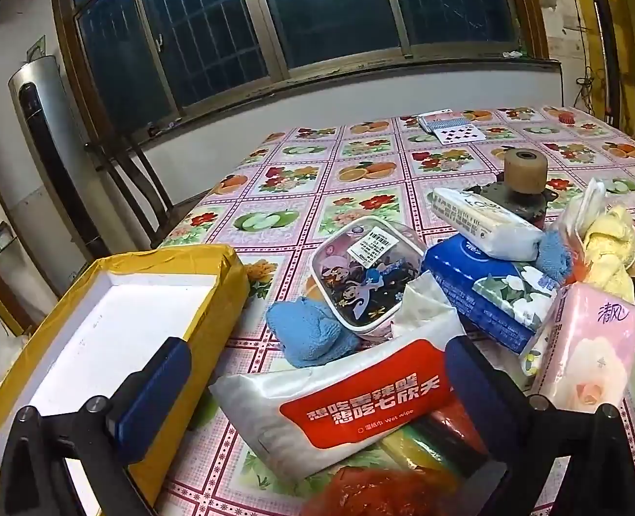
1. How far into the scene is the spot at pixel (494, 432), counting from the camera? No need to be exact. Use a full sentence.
The spot at pixel (494, 432) sits 0.06 meters from the camera.
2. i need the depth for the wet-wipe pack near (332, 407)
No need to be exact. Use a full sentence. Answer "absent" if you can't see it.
The camera is separated from the wet-wipe pack near (332, 407) by 0.12 meters.
